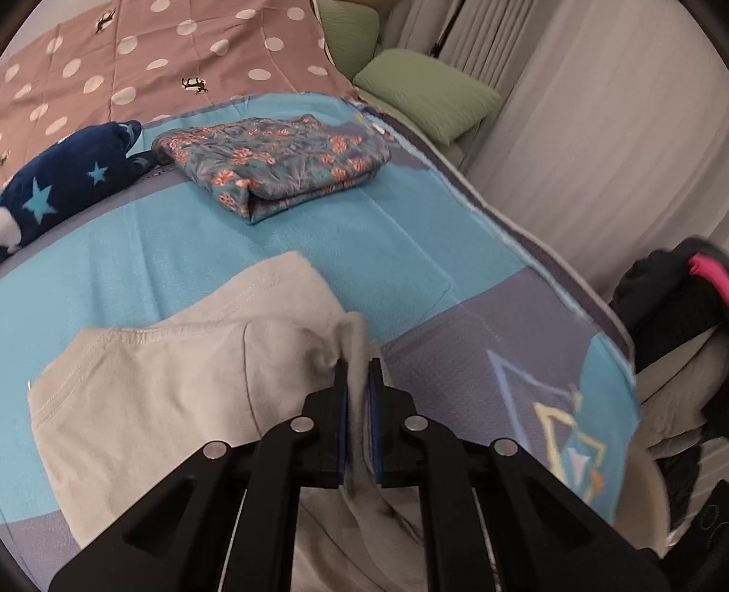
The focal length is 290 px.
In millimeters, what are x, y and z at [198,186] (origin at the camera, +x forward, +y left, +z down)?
(249, 171, -114)

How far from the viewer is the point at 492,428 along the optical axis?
0.616 ft

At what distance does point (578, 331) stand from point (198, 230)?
0.486 meters

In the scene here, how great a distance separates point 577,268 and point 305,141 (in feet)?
3.447

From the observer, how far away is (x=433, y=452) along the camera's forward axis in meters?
0.063

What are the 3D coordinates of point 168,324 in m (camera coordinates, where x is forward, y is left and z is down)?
(0.150, 0.121, 0.018)

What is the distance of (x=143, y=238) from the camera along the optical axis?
19.5 centimetres

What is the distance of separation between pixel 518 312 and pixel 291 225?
26.1 cm

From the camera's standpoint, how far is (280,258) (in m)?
0.200

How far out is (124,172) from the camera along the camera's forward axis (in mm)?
238

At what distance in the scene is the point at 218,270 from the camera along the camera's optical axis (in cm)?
20.3

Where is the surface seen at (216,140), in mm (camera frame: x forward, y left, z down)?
(264, 168, -178)

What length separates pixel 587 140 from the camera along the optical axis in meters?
0.655

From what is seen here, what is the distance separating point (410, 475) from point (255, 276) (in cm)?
15.7

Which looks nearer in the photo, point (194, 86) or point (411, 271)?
point (411, 271)

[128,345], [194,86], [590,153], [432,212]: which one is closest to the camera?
[128,345]

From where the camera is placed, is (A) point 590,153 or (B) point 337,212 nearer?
(B) point 337,212

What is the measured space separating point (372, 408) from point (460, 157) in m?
1.091

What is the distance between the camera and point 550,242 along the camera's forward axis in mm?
942

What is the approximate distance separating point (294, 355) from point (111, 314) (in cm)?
15.1

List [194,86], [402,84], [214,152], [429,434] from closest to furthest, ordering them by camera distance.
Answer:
[429,434]
[214,152]
[194,86]
[402,84]

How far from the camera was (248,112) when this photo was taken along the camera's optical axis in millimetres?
521

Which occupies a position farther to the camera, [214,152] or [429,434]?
[214,152]
